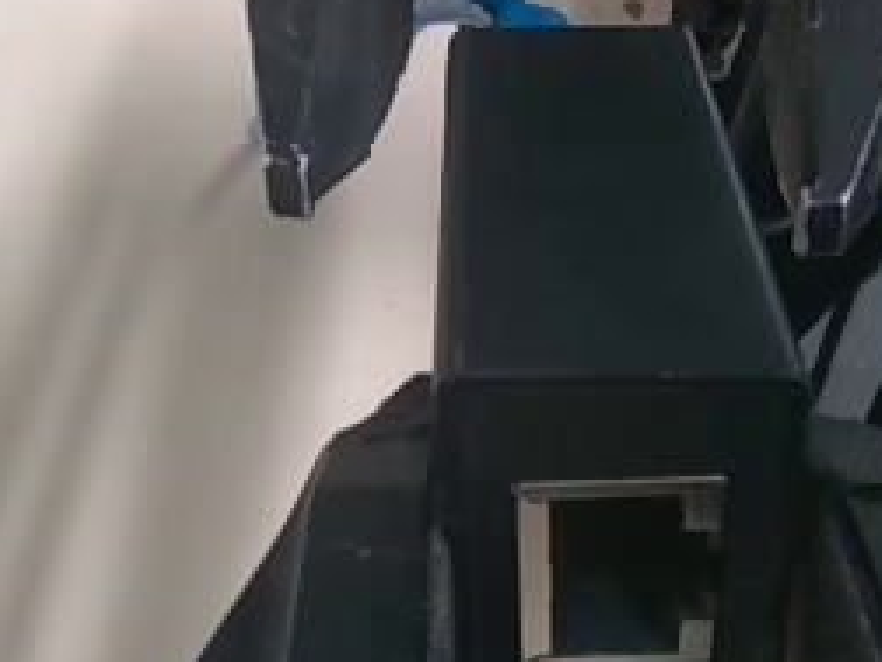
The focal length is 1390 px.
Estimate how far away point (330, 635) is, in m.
0.067
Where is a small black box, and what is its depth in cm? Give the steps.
Location: (617, 366)
Opposite edges: (439, 514), (796, 514)
Span in the image = 796 - 439 = 357 px
Physical span: about 2.1 cm
Distance = focal length * physical span / span in the image = 1390 * 2.1 / 357 = 8.2 cm
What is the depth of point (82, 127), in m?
0.354
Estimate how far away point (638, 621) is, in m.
0.083
